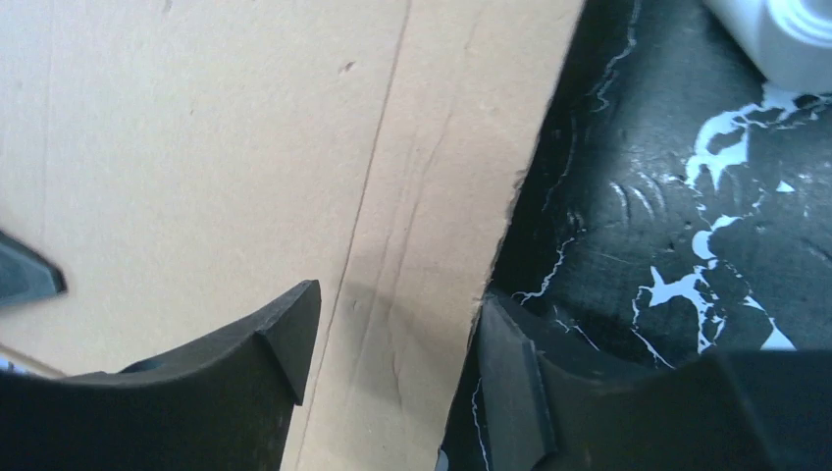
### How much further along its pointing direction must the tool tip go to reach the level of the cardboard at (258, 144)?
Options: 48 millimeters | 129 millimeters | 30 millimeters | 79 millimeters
79 millimeters

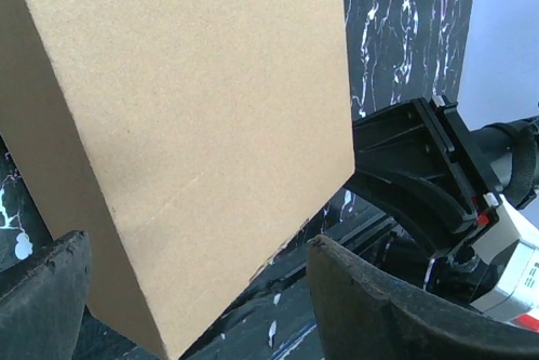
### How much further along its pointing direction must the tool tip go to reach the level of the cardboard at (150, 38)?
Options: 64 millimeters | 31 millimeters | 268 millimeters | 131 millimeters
64 millimeters

